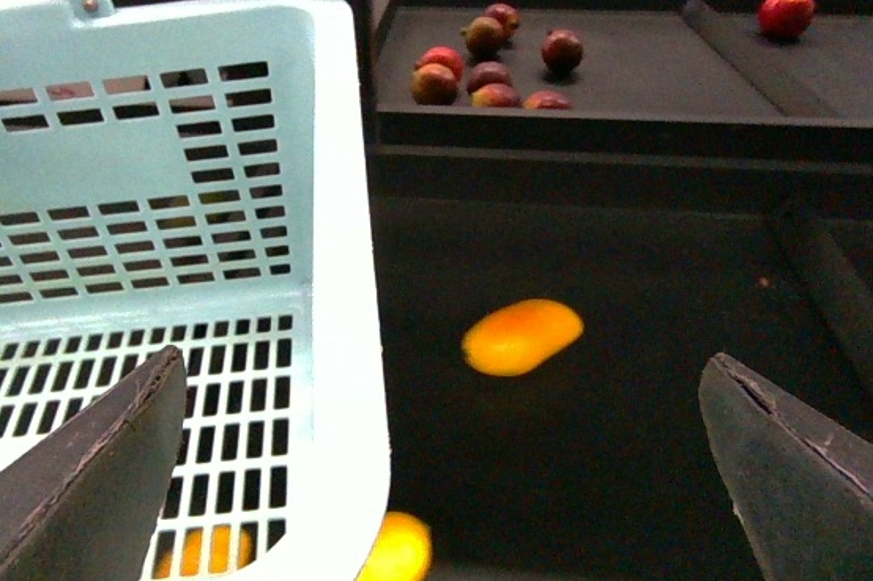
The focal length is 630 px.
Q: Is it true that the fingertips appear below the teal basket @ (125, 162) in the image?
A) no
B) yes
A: B) yes
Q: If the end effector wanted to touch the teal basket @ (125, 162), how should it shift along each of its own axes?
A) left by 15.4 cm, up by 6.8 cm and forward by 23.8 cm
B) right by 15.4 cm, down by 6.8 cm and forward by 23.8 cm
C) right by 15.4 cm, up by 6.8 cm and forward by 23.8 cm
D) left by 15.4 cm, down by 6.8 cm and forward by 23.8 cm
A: D) left by 15.4 cm, down by 6.8 cm and forward by 23.8 cm
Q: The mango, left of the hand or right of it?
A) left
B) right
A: B) right
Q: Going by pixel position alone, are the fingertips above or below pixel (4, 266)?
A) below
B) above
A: A) below
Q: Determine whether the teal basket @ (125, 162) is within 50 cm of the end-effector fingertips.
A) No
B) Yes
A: B) Yes
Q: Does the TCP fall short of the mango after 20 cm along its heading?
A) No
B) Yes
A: B) Yes
